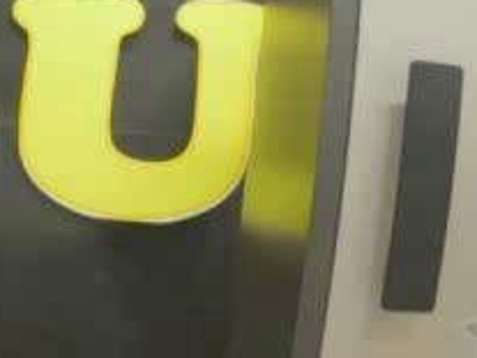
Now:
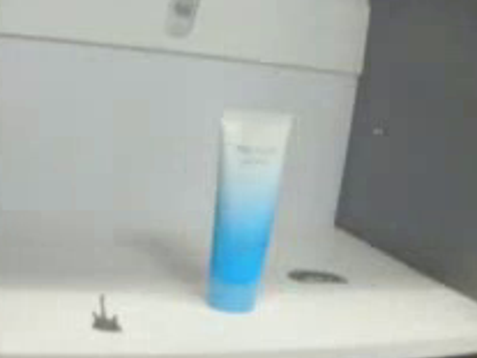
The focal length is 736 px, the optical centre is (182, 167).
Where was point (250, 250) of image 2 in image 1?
out of view
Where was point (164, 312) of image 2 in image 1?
out of view
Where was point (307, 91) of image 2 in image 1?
out of view
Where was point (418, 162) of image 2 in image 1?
out of view
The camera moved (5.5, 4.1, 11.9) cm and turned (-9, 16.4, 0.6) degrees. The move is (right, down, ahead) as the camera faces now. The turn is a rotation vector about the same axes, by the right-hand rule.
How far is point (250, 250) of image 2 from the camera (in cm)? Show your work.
Match in image 1: out of view, so can't triangulate
Estimated depth ~ 48.9 cm
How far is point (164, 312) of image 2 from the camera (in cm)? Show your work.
Match in image 1: out of view, so can't triangulate
Estimated depth ~ 47.0 cm
